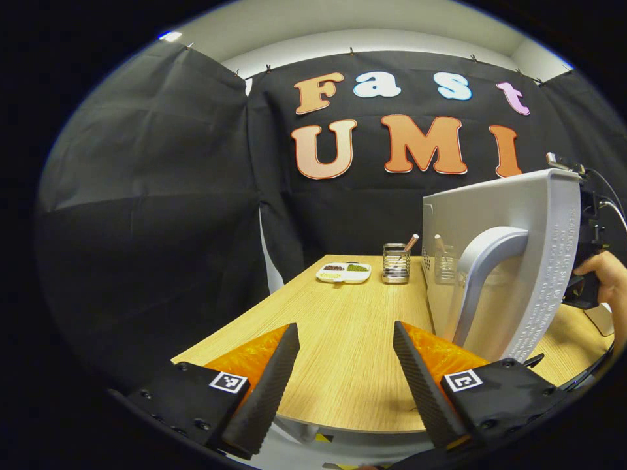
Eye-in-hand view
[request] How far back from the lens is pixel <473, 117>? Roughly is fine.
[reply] About 59cm
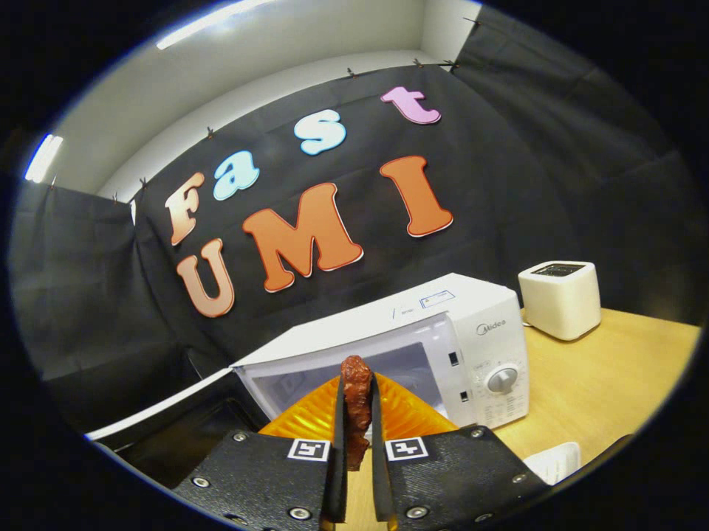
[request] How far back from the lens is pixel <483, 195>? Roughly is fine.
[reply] About 64cm
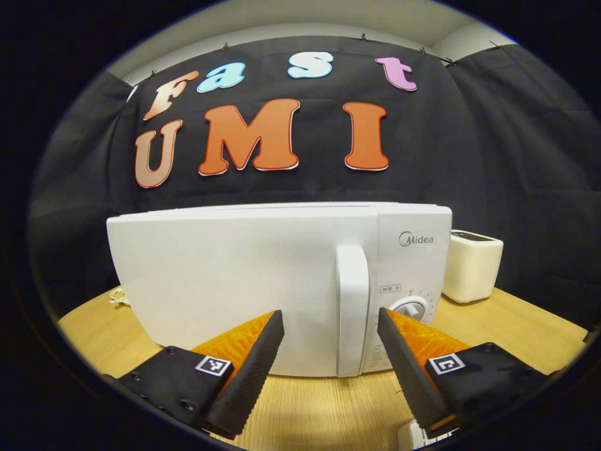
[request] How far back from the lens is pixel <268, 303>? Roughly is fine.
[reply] About 16cm
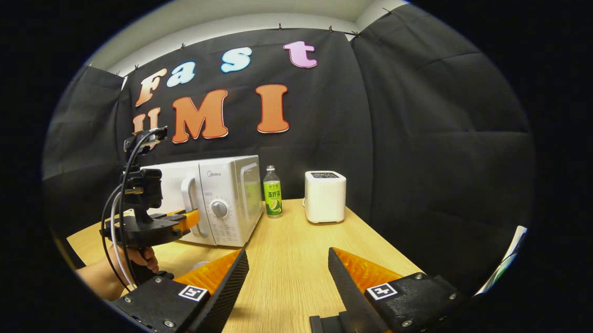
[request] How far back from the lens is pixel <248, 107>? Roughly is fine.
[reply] About 76cm
